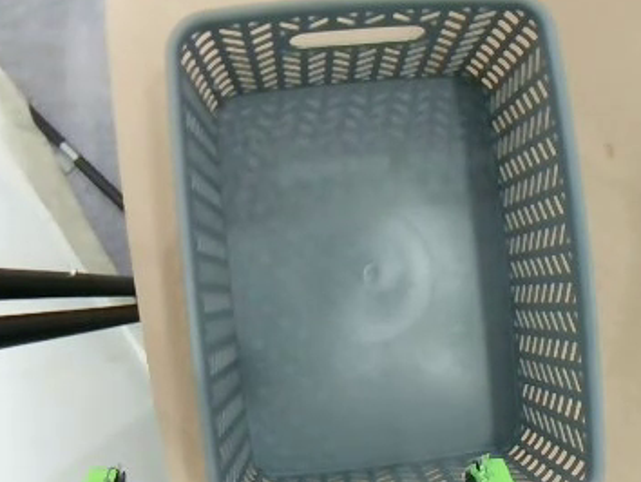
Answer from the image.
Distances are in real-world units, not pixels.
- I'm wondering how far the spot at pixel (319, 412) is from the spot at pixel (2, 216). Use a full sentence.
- Taking depth into account, the spot at pixel (2, 216) and the spot at pixel (319, 412) are 846 millimetres apart.
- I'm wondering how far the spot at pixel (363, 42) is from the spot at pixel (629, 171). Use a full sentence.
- Taking depth into account, the spot at pixel (629, 171) and the spot at pixel (363, 42) are 240 millimetres apart.
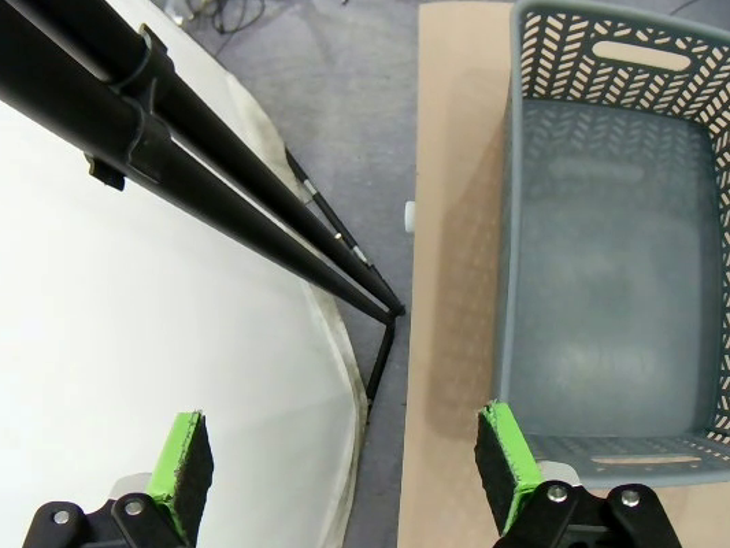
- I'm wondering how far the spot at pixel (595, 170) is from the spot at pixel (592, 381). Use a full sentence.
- Taking depth into account, the spot at pixel (592, 381) and the spot at pixel (595, 170) are 174 millimetres apart.
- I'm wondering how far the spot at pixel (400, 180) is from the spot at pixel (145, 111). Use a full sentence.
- Taking depth into account, the spot at pixel (145, 111) and the spot at pixel (400, 180) are 1170 millimetres apart.
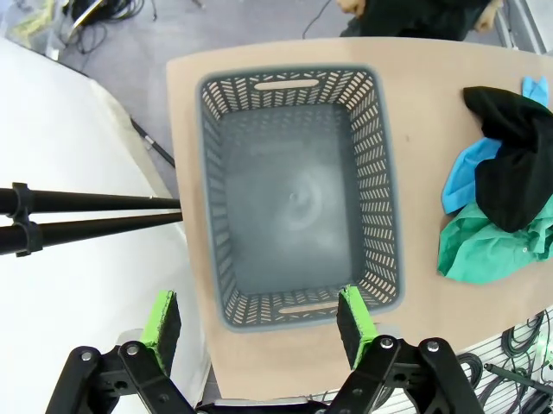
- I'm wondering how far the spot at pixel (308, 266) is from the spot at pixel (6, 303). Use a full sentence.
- Taking depth into account, the spot at pixel (6, 303) and the spot at pixel (308, 266) are 491 millimetres apart.
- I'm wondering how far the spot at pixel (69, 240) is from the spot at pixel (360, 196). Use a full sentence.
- Taking depth into account, the spot at pixel (360, 196) and the spot at pixel (69, 240) are 406 millimetres apart.
